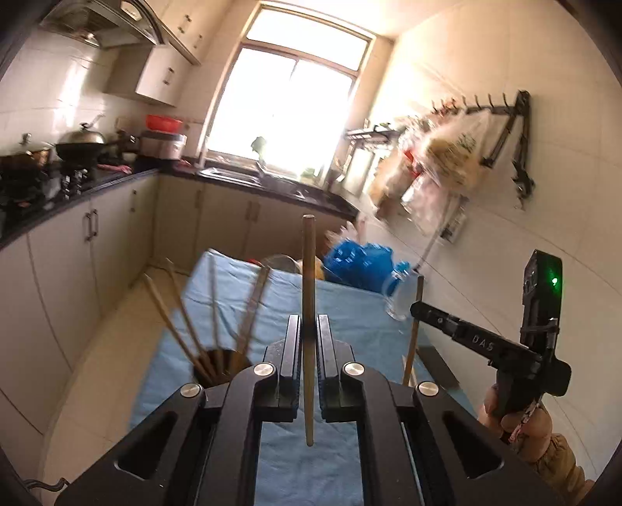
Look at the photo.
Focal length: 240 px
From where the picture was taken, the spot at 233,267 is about 67.1 cm away.
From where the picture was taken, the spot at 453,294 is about 73.7 cm away.
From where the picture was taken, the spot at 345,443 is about 29.7 cm away.
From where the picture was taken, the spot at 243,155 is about 196.5 cm away.
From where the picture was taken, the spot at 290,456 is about 25.6 cm away.
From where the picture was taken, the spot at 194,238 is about 158.7 cm away.
